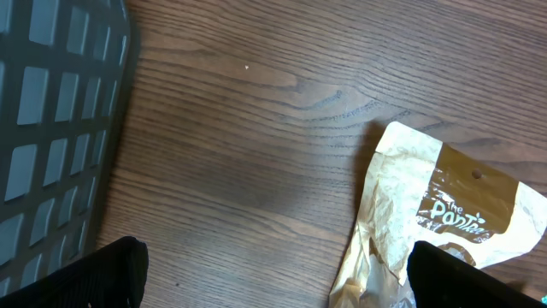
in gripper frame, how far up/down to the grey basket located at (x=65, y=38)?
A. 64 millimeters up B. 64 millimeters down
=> A. 64 millimeters up
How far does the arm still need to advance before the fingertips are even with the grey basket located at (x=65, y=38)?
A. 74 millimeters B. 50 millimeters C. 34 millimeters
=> A. 74 millimeters
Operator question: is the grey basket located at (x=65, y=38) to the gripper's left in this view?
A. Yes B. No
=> A. Yes
